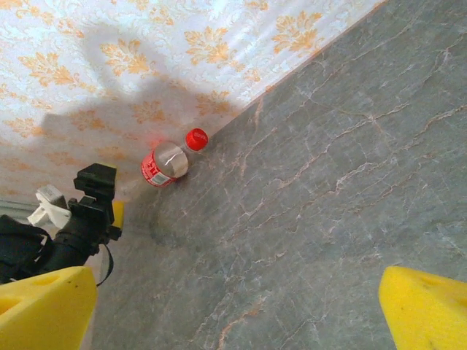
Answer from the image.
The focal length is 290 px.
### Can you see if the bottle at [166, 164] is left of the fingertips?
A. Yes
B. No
A. Yes

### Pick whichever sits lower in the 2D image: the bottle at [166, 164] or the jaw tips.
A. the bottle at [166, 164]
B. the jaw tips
B. the jaw tips

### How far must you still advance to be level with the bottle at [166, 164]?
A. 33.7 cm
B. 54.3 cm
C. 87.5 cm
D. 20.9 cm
A. 33.7 cm

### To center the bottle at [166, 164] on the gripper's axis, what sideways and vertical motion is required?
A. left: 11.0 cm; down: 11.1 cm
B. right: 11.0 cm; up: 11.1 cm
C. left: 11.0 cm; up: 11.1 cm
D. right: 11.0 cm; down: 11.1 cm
A. left: 11.0 cm; down: 11.1 cm

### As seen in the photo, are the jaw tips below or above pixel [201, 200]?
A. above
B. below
B. below

